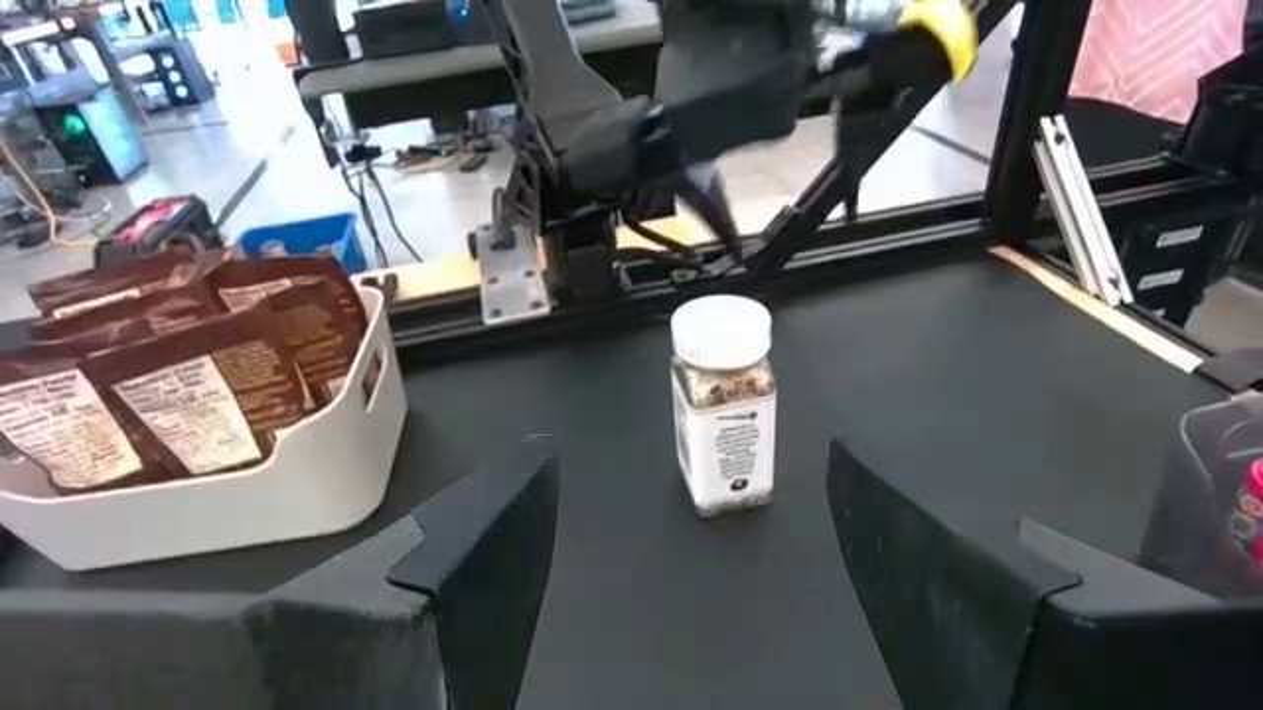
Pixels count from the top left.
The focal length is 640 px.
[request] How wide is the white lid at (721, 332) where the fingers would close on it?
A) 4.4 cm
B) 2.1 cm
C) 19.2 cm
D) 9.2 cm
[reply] A
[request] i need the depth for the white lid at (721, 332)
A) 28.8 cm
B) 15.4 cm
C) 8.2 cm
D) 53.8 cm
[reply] A
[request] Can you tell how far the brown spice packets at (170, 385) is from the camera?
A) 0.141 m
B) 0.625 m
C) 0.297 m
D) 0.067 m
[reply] C
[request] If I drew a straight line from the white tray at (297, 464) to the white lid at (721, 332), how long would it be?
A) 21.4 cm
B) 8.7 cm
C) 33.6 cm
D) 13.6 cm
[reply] A
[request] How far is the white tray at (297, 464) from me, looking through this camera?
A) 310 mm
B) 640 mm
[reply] A
